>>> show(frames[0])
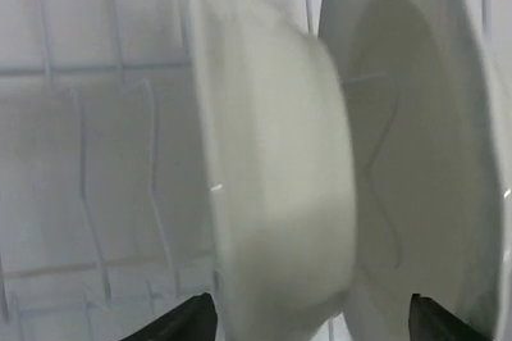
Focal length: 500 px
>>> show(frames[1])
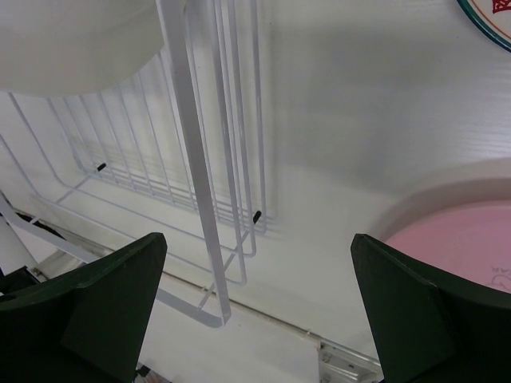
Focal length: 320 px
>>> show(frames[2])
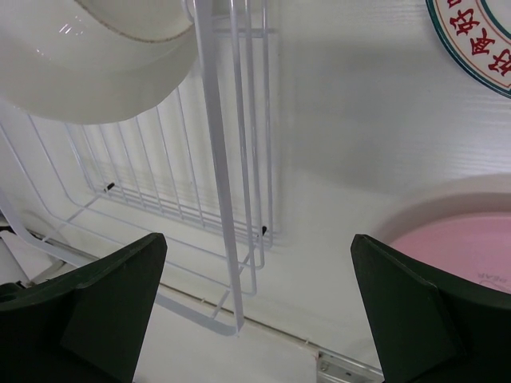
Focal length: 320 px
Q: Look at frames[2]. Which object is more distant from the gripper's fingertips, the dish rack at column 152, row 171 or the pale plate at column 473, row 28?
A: The dish rack.
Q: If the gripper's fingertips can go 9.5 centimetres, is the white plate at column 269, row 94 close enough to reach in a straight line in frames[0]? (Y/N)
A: Y.
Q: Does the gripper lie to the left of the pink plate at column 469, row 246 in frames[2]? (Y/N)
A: Y.
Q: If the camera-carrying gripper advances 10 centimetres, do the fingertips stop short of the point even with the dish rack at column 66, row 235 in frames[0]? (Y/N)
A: N.
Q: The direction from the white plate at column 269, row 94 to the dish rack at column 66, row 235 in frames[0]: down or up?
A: Down.
